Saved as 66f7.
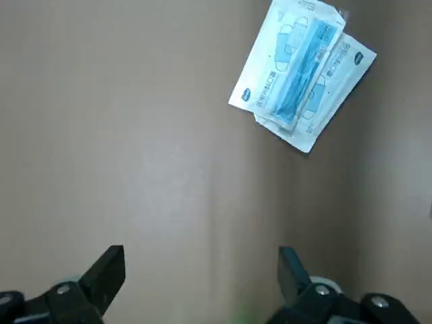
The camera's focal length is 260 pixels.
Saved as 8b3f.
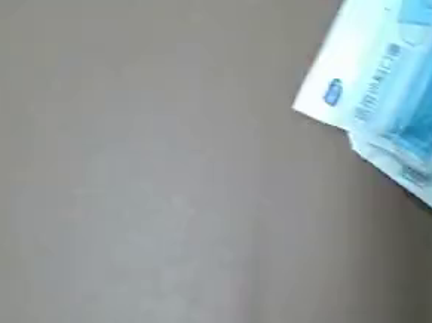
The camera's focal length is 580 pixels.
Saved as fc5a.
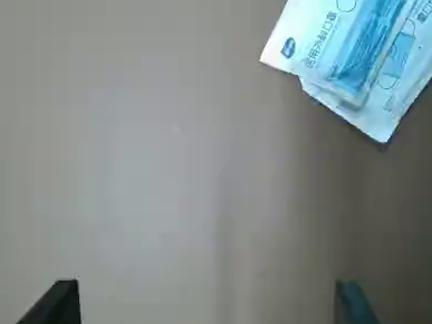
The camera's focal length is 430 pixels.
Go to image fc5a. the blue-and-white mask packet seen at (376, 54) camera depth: 54.2 cm
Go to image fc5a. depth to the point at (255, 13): 56.3 cm
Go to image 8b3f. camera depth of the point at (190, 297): 59.1 cm
